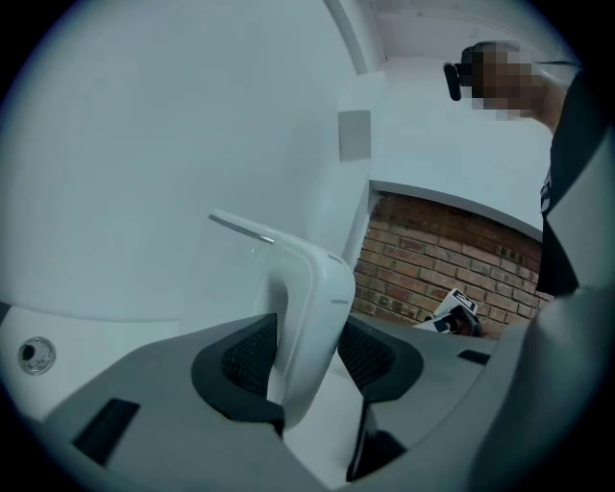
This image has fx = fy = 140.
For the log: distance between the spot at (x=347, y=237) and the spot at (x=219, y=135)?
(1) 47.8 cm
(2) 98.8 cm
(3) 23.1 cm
1

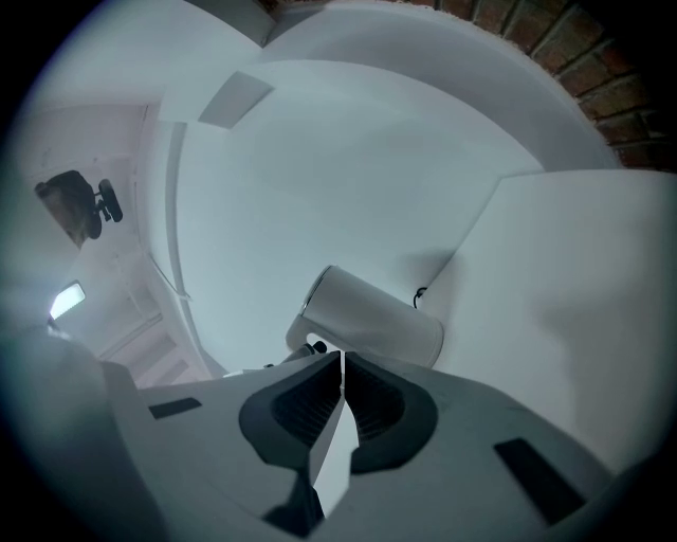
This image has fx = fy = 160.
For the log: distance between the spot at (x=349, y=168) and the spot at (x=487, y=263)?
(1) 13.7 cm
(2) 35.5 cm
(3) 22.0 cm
2

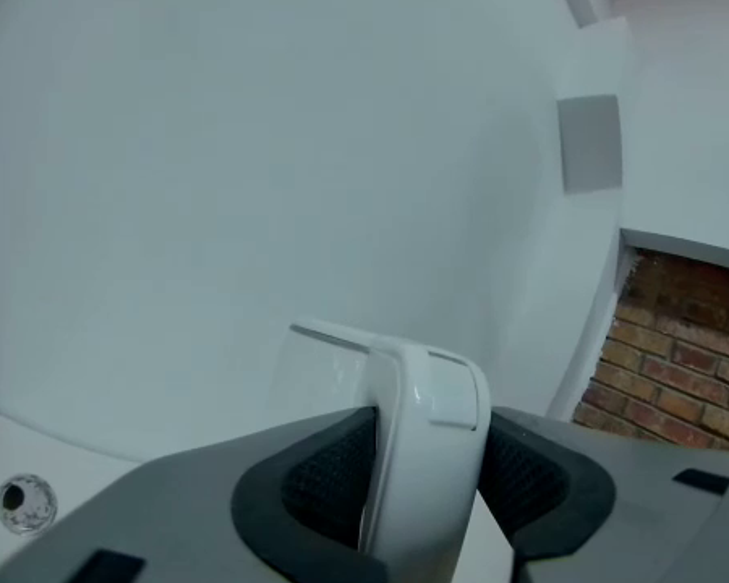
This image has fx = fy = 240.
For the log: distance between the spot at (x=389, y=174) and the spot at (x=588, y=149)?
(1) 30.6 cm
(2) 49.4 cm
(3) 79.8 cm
2

